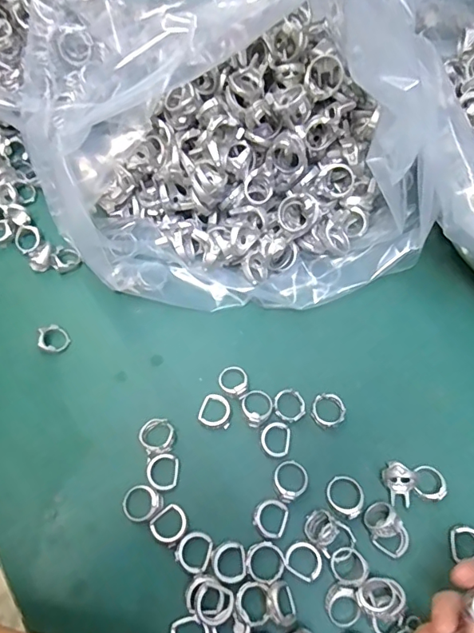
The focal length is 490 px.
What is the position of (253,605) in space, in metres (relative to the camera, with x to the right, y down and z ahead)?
(0.010, 0.182, 0.307)

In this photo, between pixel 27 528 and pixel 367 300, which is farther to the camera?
pixel 367 300

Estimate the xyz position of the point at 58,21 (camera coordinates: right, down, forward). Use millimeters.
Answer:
(-131, -217, 359)

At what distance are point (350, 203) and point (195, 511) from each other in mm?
248

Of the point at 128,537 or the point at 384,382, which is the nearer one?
the point at 128,537

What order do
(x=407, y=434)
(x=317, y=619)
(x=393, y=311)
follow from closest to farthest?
(x=317, y=619), (x=407, y=434), (x=393, y=311)

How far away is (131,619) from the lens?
305 millimetres

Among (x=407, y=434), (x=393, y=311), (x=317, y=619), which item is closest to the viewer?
(x=317, y=619)

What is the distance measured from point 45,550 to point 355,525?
205 mm

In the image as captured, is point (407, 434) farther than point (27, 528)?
Yes

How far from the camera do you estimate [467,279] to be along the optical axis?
404 millimetres

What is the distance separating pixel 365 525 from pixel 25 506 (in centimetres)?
22.7

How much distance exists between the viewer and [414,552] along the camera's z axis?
0.323 m

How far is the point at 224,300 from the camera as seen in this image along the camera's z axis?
0.385 meters

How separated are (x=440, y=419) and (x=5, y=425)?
1.034ft

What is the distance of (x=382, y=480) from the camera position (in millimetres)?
337

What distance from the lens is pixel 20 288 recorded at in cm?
38.6

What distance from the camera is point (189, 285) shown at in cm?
38.8

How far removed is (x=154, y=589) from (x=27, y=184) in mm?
326

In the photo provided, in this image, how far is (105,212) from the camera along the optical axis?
1.320 ft

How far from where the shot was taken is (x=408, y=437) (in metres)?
0.353

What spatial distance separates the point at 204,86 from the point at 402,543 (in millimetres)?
353

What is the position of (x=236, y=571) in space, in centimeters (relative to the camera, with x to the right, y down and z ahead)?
(0.0, 16.4, 31.4)
